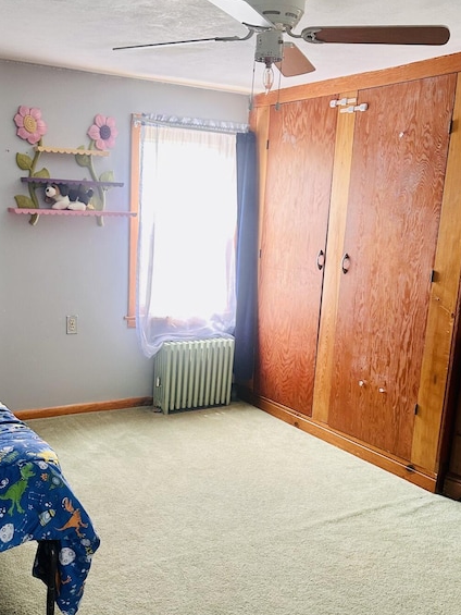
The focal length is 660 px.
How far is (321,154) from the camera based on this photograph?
4241mm

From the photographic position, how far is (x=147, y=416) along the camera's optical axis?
4.46 metres

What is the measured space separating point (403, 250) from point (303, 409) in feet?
4.28

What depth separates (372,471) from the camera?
3.74 m

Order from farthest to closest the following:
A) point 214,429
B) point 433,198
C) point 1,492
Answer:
point 214,429 > point 433,198 > point 1,492

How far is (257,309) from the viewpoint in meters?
4.84

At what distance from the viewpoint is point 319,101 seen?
4248 millimetres

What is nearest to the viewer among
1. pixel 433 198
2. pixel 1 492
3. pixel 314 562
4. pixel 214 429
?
pixel 1 492

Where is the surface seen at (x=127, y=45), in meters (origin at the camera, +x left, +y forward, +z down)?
(0.52, 3.42, -1.32)

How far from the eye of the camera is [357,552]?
9.19 feet

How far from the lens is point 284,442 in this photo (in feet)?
13.5

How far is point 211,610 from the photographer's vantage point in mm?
2303

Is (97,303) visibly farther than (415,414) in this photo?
Yes

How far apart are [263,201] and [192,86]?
2.99ft

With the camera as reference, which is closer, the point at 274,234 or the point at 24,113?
the point at 24,113

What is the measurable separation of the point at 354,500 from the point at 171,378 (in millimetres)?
1662

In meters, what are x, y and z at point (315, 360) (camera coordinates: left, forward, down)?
(-0.55, 4.29, 0.35)

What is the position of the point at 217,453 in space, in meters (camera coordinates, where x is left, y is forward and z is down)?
(0.07, 3.86, 0.87)

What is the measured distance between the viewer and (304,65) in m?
2.58

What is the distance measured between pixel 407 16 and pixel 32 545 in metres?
2.63

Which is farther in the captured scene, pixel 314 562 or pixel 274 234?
pixel 274 234

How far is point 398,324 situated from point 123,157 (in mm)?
2071

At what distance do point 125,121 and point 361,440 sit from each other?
252cm
